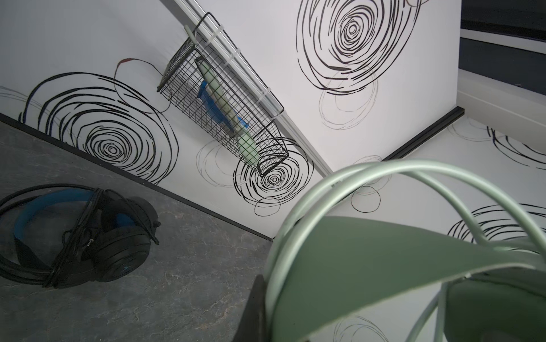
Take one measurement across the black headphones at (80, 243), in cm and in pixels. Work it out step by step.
Actual size ≈ 17.4 cm
Edge pixels: (80, 185), (80, 284)
Size in pixels = 284 - 185 = 99 px
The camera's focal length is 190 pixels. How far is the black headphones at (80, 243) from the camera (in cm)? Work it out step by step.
Distance = focal length × actual size / size in pixels = 190 × 17.4 / 99 = 33.4 cm
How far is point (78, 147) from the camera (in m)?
0.48
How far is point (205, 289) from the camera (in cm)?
51.0
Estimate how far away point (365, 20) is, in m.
0.47
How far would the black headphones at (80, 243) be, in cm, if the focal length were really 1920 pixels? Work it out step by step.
Distance = focal length × actual size / size in pixels = 1920 × 17.4 / 99 = 337.5 cm
